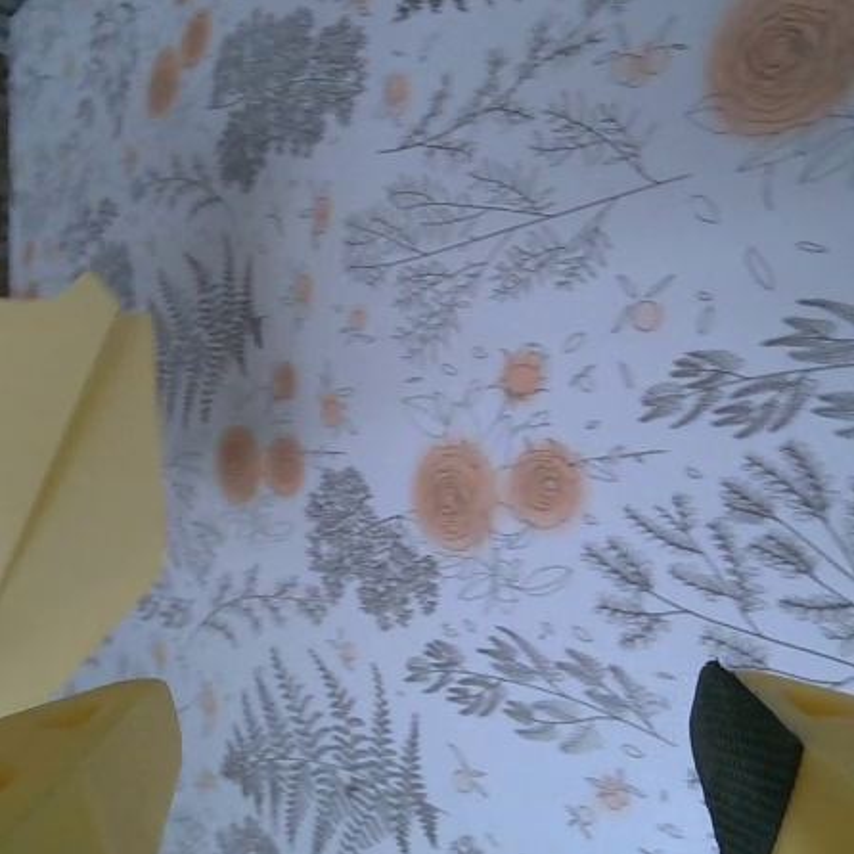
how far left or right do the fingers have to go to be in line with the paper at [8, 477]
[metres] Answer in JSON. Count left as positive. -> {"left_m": 0.14}
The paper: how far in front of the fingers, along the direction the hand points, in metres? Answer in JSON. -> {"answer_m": 0.15}
